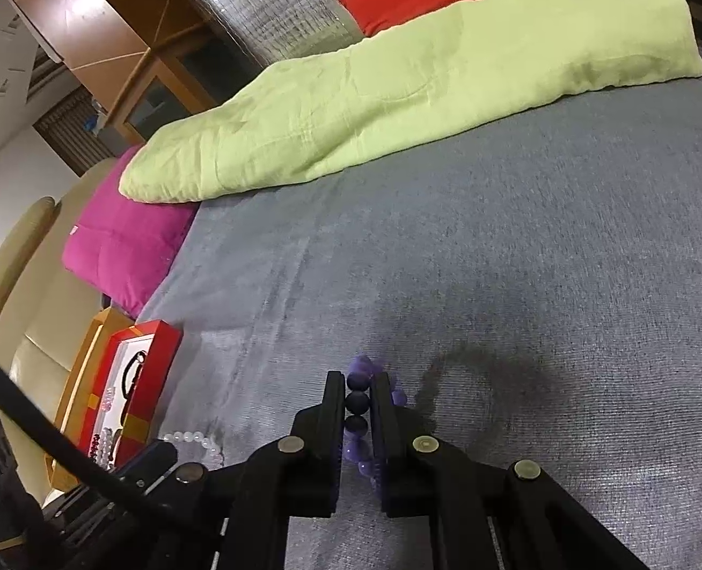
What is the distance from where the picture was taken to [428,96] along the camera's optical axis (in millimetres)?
297

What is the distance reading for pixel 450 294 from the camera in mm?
184

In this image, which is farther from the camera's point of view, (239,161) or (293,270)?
(239,161)

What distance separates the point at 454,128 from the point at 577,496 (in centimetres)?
31.0

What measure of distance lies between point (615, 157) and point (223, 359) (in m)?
0.360

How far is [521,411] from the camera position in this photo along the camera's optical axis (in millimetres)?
123

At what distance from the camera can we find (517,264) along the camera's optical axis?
16.9cm

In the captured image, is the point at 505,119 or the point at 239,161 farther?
the point at 239,161

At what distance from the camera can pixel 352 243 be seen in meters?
0.269

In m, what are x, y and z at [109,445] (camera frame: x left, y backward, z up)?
(0.330, -0.319, -0.215)

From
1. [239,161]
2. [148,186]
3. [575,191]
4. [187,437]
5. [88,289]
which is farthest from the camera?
[88,289]

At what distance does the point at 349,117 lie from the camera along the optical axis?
32.9 centimetres

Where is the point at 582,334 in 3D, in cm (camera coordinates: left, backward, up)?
(-10.7, -12.4, -2.2)

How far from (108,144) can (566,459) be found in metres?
5.071

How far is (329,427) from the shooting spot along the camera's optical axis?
0.275 feet

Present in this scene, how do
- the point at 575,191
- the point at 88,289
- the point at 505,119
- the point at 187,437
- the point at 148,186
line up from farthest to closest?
the point at 88,289 → the point at 148,186 → the point at 505,119 → the point at 187,437 → the point at 575,191

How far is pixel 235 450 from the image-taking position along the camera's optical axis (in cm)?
20.1

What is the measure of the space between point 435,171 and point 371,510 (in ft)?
0.837

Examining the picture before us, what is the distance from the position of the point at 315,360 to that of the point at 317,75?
376 millimetres

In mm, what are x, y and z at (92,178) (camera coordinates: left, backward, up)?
(893, -835, 376)

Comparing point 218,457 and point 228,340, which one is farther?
point 228,340

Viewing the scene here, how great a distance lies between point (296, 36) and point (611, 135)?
91.6cm

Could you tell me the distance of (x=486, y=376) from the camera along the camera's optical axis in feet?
0.468
